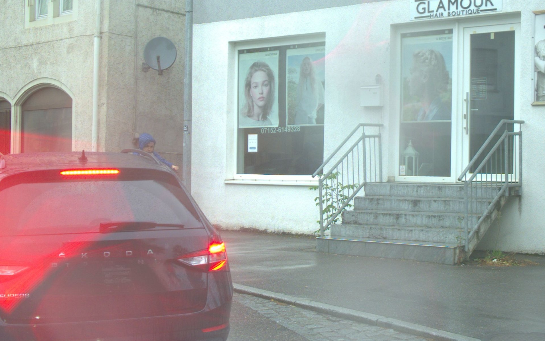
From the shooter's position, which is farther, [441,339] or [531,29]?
[531,29]

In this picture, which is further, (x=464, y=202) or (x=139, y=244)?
(x=464, y=202)

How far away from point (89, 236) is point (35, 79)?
53.9 feet

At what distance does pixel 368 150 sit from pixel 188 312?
972 centimetres

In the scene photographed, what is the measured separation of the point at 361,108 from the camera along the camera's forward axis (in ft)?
49.5

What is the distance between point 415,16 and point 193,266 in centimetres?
963

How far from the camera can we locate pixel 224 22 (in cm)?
1704

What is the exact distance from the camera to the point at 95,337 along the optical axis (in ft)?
17.7

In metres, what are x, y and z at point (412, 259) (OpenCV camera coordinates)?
(1.77, 1.13, 12.41)

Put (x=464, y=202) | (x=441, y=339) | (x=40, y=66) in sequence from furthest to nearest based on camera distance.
(x=40, y=66)
(x=464, y=202)
(x=441, y=339)

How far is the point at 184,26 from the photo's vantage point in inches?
822

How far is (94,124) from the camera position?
19.6 meters

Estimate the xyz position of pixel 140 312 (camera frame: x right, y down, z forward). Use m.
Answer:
(-0.73, 0.79, 5.45)

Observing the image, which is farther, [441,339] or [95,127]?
[95,127]

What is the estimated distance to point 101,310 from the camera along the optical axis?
17.7 feet

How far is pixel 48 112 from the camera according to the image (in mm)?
21377

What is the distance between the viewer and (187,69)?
2101 cm

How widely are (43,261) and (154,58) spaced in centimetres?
1461

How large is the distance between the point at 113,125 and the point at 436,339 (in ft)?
41.3

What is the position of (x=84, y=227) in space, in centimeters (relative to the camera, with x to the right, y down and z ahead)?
(-103, 31, 536)

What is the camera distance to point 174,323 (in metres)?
5.49

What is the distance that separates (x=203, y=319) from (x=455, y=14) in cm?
949

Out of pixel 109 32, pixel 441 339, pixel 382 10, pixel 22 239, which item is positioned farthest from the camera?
pixel 109 32
